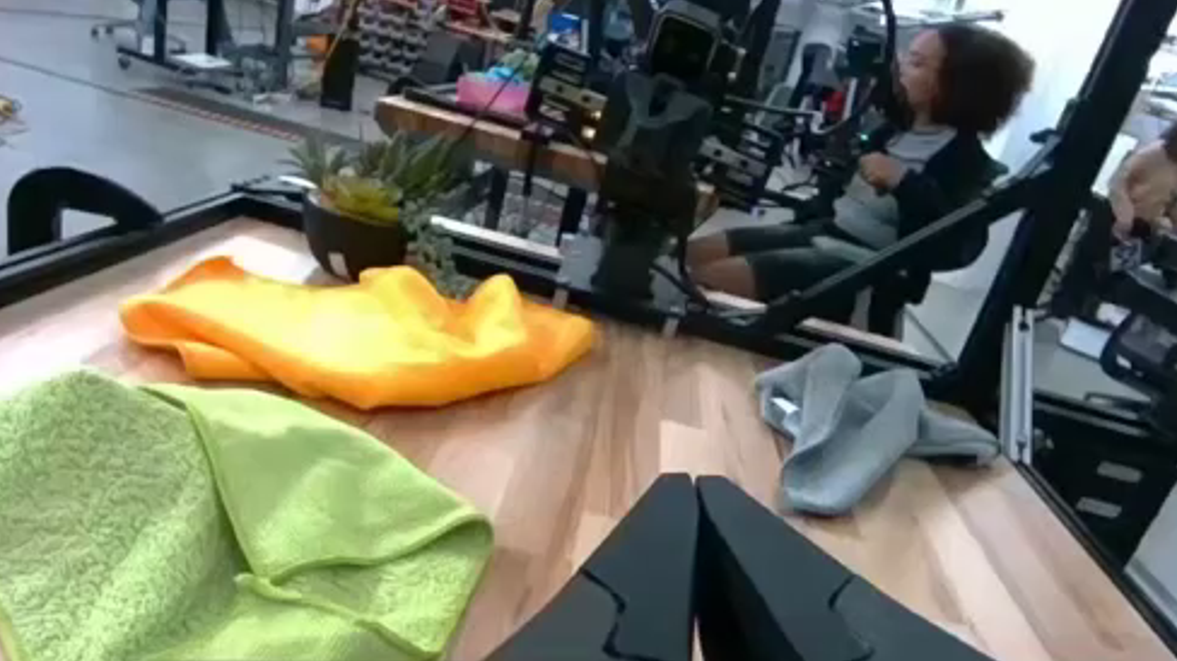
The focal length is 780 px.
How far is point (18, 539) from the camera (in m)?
0.289
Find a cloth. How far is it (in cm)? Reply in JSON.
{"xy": [857, 420], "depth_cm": 57.4}
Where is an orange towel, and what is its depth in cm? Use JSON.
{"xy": [375, 343], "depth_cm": 50.1}
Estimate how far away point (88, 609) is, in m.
0.284
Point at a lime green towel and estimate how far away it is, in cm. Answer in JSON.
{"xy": [186, 527], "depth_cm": 31.2}
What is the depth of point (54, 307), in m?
0.475
